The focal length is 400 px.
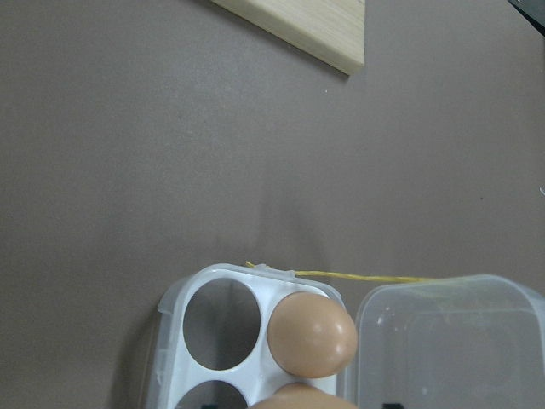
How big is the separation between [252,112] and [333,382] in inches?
6.89

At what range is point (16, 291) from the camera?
0.174m

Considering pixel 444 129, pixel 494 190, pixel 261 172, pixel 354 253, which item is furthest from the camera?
pixel 494 190

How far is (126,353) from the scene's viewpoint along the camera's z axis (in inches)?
7.58

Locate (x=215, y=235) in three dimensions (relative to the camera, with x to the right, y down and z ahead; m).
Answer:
(-0.034, 0.017, 0.233)

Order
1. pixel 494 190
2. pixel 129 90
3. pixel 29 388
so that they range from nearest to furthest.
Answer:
pixel 29 388
pixel 129 90
pixel 494 190

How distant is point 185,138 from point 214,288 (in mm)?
90

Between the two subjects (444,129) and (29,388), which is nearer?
(29,388)

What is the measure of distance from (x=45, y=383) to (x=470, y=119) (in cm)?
44.5

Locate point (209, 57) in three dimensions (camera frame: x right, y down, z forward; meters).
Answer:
(-0.042, -0.098, 0.260)

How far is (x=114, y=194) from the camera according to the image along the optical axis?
8.15 inches

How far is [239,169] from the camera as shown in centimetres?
25.4

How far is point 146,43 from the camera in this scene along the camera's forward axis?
0.238m

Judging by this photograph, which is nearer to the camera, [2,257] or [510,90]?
[2,257]

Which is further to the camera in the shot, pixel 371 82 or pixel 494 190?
pixel 494 190

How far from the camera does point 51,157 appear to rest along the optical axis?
7.65 inches

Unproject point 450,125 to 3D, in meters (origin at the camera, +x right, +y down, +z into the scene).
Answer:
(0.182, -0.084, 0.408)

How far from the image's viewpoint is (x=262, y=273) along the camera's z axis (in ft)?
0.681

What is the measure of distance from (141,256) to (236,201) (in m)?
0.067

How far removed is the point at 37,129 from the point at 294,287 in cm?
15.2

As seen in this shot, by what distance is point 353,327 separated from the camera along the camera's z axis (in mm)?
199

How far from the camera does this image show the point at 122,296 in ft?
0.648

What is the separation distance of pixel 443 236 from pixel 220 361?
23.8 cm
